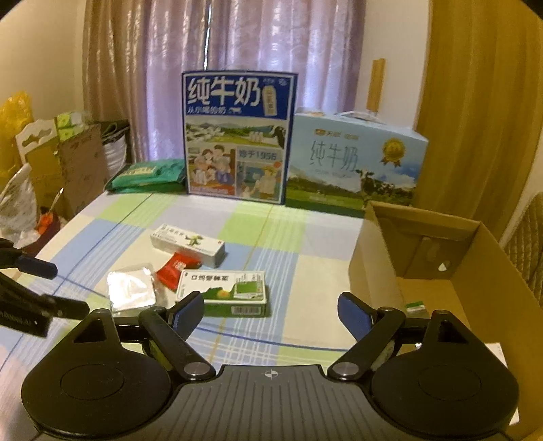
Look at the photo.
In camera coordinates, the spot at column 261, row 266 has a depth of 15.0 inches.
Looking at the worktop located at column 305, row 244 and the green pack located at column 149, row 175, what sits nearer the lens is the worktop.
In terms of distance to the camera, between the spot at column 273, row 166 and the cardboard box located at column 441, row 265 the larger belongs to the spot at column 273, row 166.
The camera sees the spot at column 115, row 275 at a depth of 11.3 inches.
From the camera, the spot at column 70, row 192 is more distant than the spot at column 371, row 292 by 23.4 inches.
